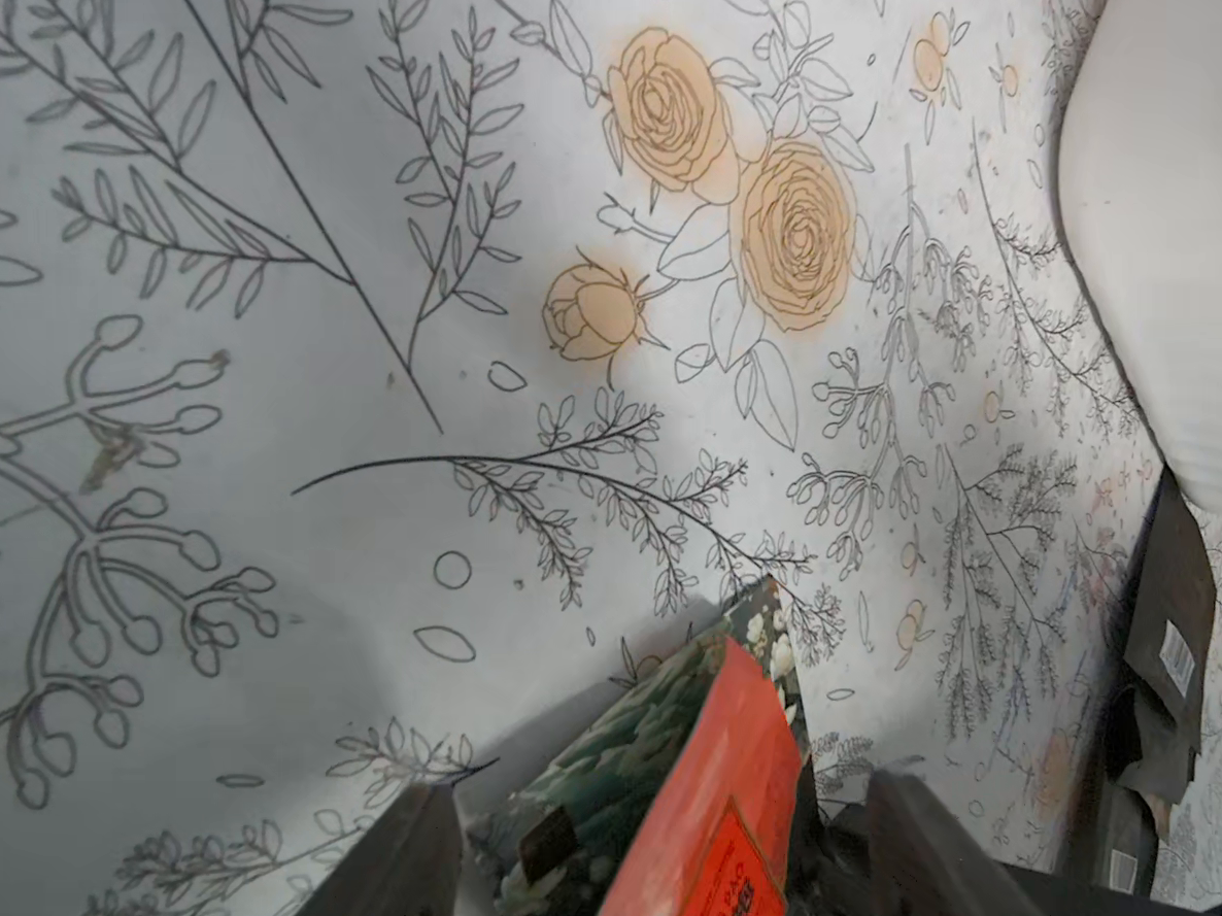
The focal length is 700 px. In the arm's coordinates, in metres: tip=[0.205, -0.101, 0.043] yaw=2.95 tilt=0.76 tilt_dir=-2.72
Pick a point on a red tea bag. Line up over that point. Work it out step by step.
Red tea bag: at (710, 862)
Going straight down, the gripper lands at: (528, 711)
Offset right in the picture ≈ 0.026 m
Offset up in the picture ≈ -0.027 m
Picture right, in the arm's axes = (cos(yaw), sin(yaw)) = (cos(2.95), sin(2.95)) = (-0.982, 0.190)
Picture up, in the arm's axes = (-sin(yaw), cos(yaw)) = (-0.190, -0.982)
Move = offset right · picture right + offset up · picture up = 0.026 · (-0.982, 0.190) + (-0.027) · (-0.190, -0.982) = (-0.020, 0.031) m
Target = tip + move = (0.205, -0.101) + (-0.020, 0.031) = (0.185, -0.070) m
Distance to move = √((-0.020)² + 0.031²) = 0.037 m
Already lined up (within 0.02 m)? 0.037 ≥ 0.02, so no
